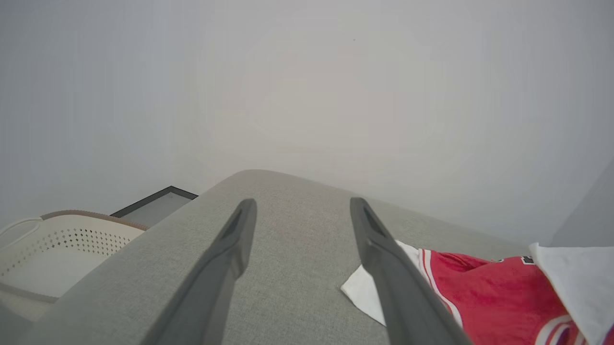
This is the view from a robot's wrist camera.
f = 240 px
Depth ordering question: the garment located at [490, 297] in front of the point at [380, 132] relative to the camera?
yep
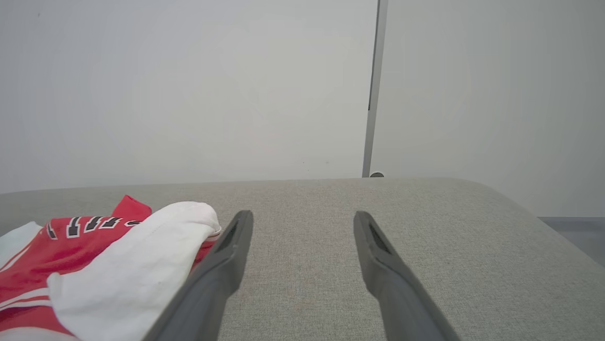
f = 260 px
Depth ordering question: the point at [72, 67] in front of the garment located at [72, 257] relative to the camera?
nope
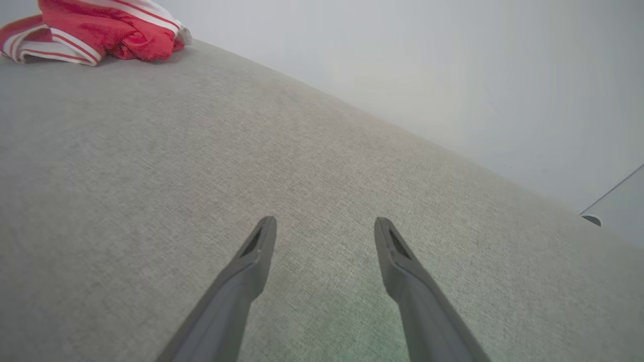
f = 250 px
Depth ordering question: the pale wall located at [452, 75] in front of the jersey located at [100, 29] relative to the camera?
nope
